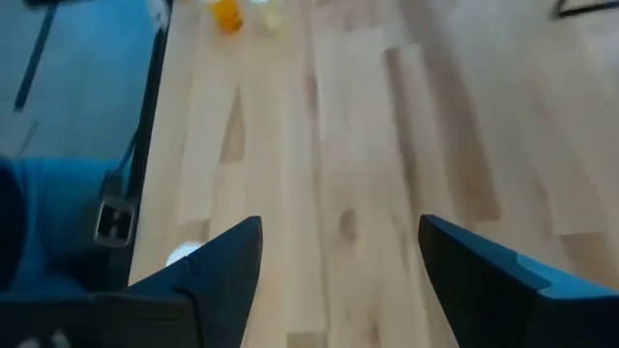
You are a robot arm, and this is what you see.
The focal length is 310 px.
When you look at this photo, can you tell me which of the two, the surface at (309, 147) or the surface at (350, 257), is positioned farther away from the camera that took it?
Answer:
The surface at (309, 147)
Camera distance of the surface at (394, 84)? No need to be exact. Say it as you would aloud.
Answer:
Three hundred seventy-seven millimetres
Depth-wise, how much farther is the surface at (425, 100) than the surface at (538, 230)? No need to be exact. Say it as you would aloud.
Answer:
Sixty-eight millimetres
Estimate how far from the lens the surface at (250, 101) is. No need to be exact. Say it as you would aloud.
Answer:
Four hundred five millimetres
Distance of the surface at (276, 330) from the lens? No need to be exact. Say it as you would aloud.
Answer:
Three hundred three millimetres
